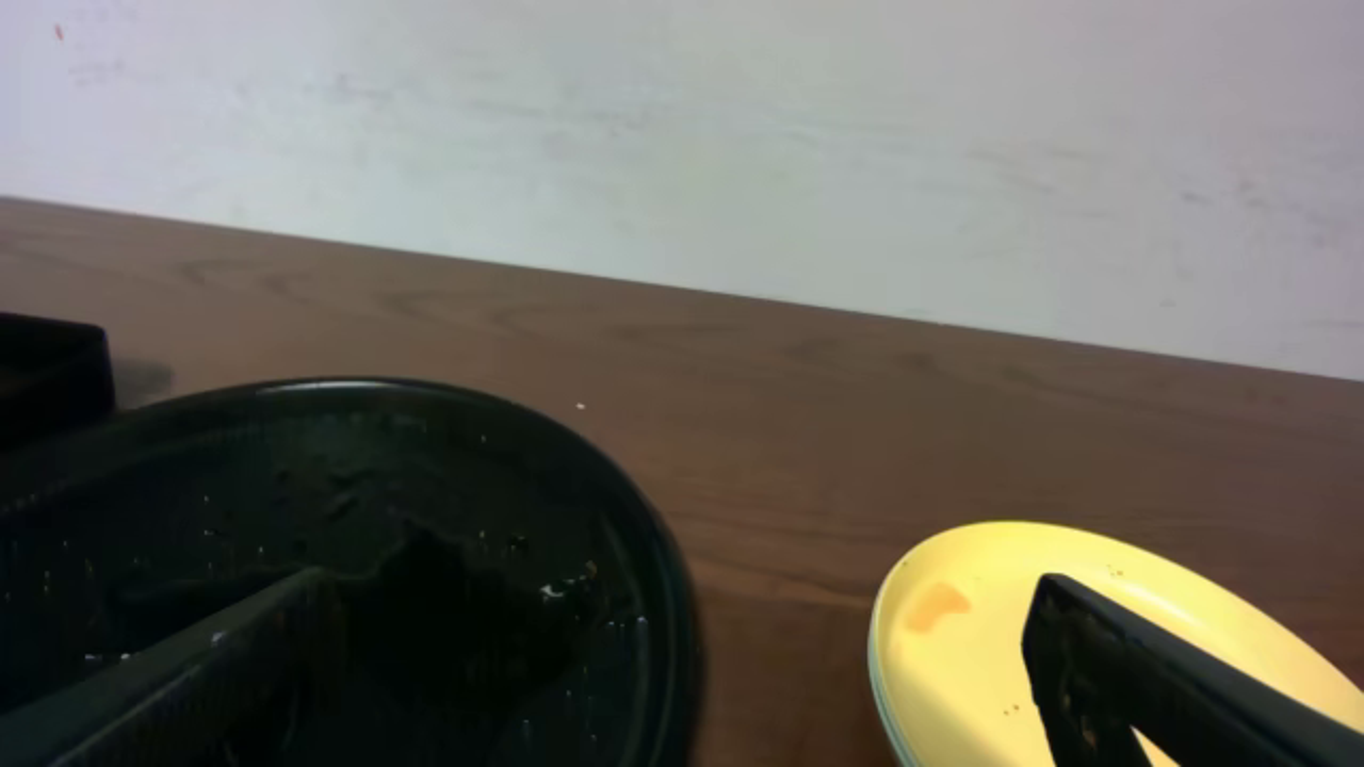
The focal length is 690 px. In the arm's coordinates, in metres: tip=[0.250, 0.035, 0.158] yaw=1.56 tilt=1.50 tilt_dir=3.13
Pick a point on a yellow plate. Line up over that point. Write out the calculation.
Yellow plate: at (1004, 638)
Spot straight below the gripper: below the picture
Error right in the picture ≈ 0.145 m
Error up in the picture ≈ 0.139 m
Picture right, in the arm's axes = (cos(yaw), sin(yaw)) = (cos(1.56), sin(1.56)) = (0.011, 1.000)
Picture up, in the arm's axes = (-sin(yaw), cos(yaw)) = (-1.000, 0.011)
Move = error right × picture right + error up × picture up = 0.145 × (0.011, 1.000) + 0.139 × (-1.000, 0.011) = (-0.137, 0.147) m
New position = tip + move = (0.250, 0.035) + (-0.137, 0.147) = (0.113, 0.182) m
Length of the move = √((-0.137)² + 0.147²) = 0.201 m
Lined up before the move (within 0.02 m)? 0.201 ≥ 0.02, so no
